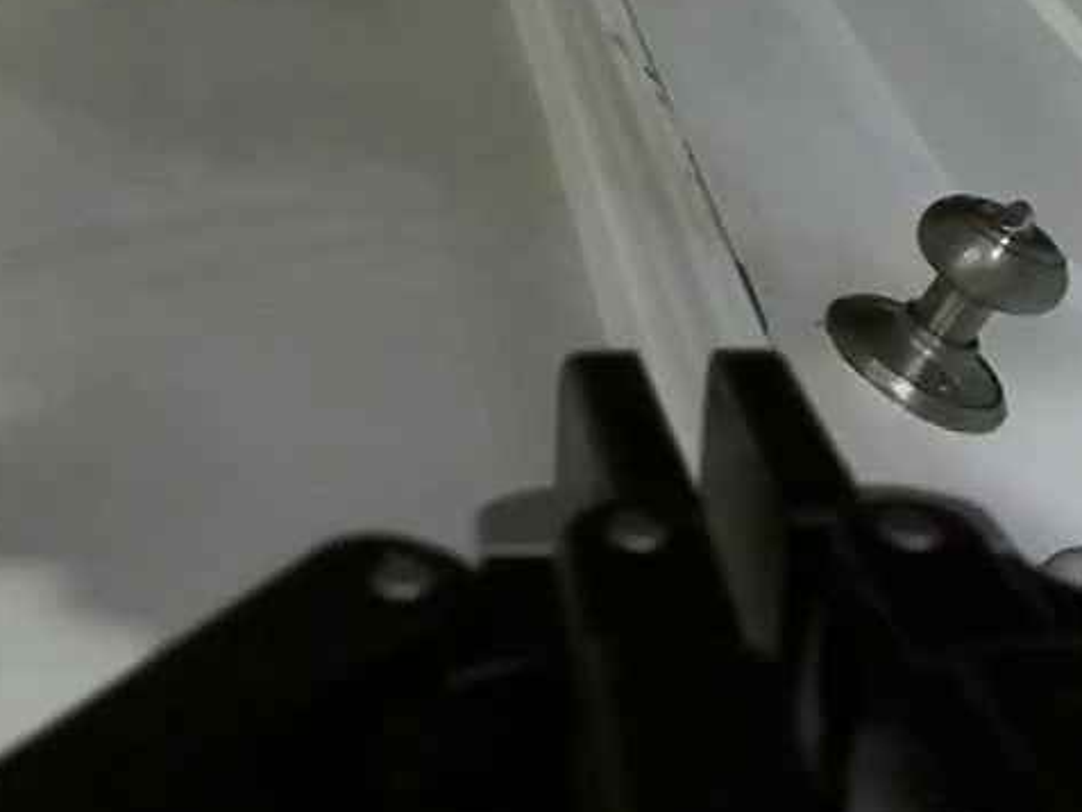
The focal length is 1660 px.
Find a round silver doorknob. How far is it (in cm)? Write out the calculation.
Location: (949, 318)
Edges: (886, 393), (1046, 232)
Span in pixels = √((1046 - 886)² + (393 - 232)²) = 227 px
Physical span ≈ 7.4 cm
Depth = focal length · physical span / span in pixels = 1660 · 7.4 / 227 = 54.1 cm
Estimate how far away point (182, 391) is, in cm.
39.1
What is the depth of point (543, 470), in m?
0.42
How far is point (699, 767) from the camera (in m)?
0.09
